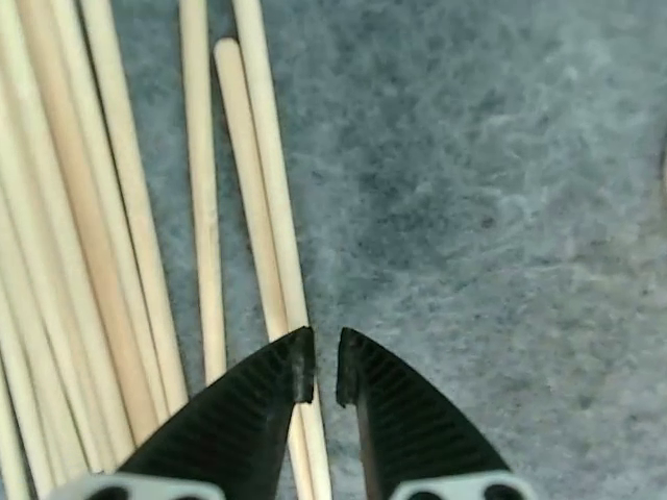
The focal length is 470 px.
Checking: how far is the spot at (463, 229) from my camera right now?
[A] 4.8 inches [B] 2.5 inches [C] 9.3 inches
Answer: A
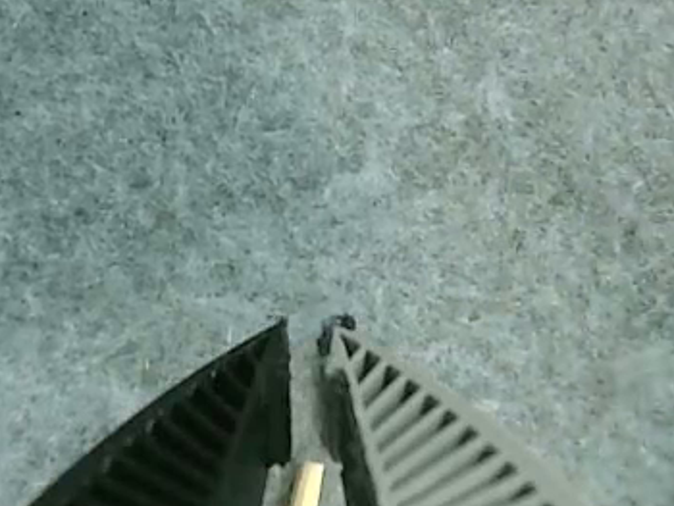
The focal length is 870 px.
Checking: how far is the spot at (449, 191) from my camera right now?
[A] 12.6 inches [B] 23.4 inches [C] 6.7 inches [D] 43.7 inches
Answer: C
